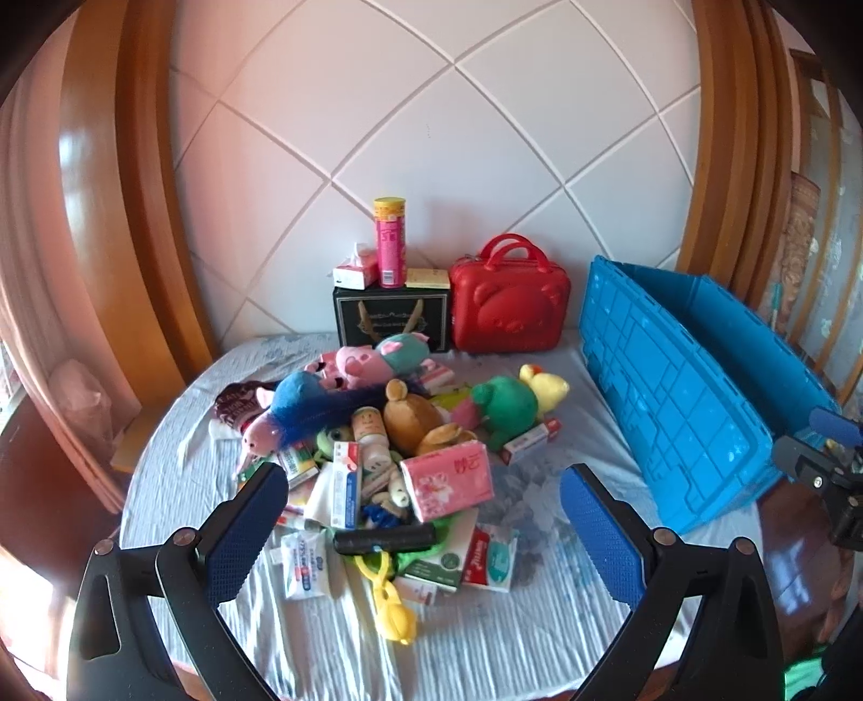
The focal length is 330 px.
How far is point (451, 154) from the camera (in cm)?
68.0
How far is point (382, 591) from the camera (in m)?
0.376
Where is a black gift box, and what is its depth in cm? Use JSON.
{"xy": [384, 310], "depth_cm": 77.8}
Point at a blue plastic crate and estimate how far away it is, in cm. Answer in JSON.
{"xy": [699, 385], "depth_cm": 34.9}
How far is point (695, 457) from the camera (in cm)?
35.0
